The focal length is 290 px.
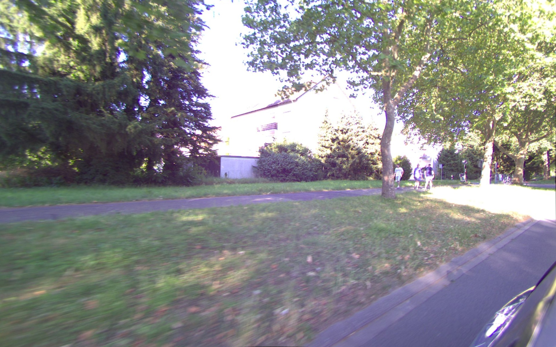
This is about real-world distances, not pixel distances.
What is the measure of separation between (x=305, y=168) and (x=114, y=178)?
1714 centimetres

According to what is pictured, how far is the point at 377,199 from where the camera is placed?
11264mm

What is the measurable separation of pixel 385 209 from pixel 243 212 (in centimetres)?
454

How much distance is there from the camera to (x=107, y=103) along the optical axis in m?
17.7

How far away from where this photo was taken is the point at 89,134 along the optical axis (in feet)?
44.3

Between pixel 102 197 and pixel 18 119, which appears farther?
pixel 18 119

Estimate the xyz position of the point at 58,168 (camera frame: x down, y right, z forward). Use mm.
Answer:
(-118, -12406, 16535)

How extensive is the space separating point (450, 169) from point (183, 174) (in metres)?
51.9

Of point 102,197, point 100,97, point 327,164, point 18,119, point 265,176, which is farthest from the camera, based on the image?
point 327,164

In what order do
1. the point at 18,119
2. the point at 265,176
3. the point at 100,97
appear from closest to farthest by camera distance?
the point at 18,119
the point at 100,97
the point at 265,176

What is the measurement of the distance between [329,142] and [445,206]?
78.1 feet

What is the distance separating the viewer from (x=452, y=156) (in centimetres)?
5427

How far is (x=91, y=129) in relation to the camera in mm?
13504

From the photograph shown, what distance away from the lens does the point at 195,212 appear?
696cm

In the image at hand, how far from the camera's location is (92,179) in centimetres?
1711

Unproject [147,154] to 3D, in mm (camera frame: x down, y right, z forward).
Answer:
(-1056, -8783, 19950)

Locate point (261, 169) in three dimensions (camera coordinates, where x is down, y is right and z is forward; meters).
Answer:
(-0.12, -1.33, 28.74)

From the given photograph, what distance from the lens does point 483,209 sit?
10.1 m

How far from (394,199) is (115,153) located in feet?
53.6

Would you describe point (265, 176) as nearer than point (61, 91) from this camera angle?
No

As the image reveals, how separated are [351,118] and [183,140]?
2393cm

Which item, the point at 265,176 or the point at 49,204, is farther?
the point at 265,176

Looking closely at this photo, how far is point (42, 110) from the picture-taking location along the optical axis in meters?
11.9
